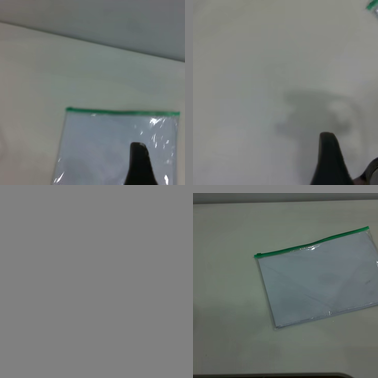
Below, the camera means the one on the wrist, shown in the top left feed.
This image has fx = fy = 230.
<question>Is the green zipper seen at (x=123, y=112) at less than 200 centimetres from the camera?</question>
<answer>Yep.</answer>
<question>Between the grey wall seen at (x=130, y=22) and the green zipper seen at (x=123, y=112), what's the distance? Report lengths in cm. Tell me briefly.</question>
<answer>Straight line: 25.1 centimetres.</answer>
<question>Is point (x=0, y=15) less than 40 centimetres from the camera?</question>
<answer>Nope.</answer>
